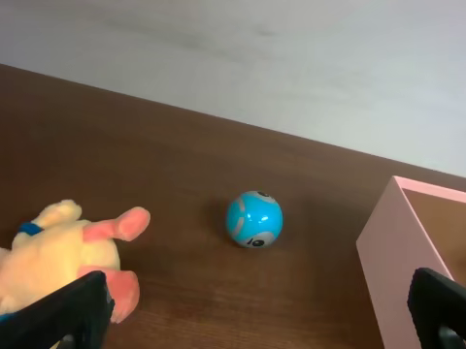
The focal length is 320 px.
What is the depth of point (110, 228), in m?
0.227
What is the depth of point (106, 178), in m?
0.380
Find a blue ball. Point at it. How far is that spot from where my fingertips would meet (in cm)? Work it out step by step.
Where the fingertips would meet: pixel (260, 286), depth ≈ 9.5 cm
Blue ball: pixel (254, 222), depth ≈ 31.0 cm
Forward = object depth - fingertip depth = 31.0 - 9.5 = 21.5 cm
Right of the fingertips ≈ -0.8 cm
Down from the fingertips ≈ 1.3 cm
Distance = √(forward² + right² + down²) = √(21.5² + (-0.8)² + 1.3²) = 21.6 cm
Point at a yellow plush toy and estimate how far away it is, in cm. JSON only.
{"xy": [4, 277], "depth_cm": 21.7}
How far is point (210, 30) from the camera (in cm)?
53.9
